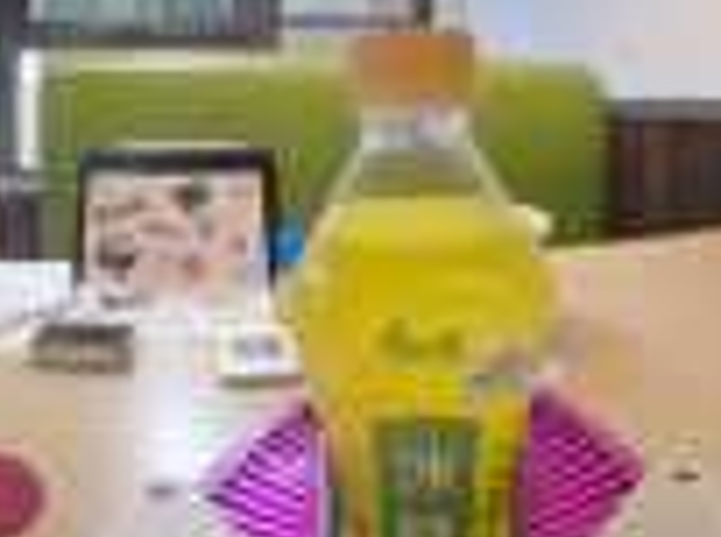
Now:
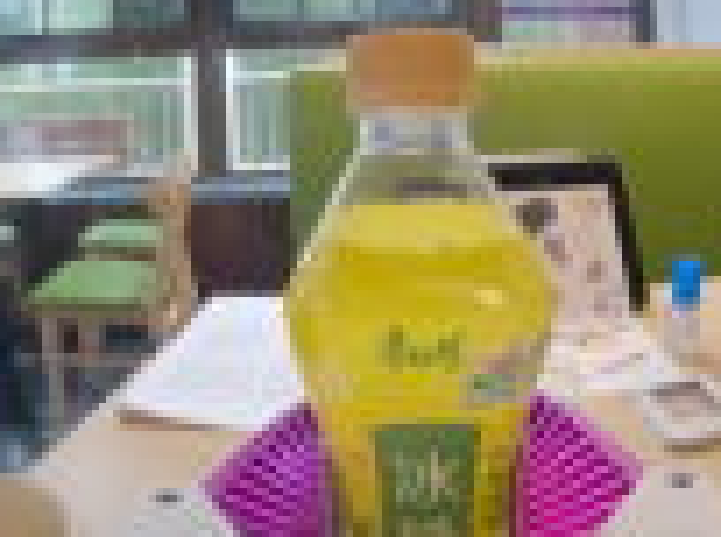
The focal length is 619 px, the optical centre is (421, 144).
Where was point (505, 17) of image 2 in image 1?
[285, 26]
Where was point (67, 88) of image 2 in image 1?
out of view
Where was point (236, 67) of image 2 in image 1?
[30, 66]
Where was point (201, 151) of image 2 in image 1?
out of view
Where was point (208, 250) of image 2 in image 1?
out of view
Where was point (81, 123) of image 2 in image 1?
out of view
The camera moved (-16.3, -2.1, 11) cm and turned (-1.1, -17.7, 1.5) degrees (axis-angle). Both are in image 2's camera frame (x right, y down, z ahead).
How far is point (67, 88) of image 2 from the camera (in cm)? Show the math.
In image 1: out of view, so can't triangulate
Depth by eye ≈ 276.3 cm
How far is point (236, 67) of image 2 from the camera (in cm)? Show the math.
In image 1: (30, 66)
Lens distortion: too large to triangulate
Depth by eye ≈ 292.2 cm
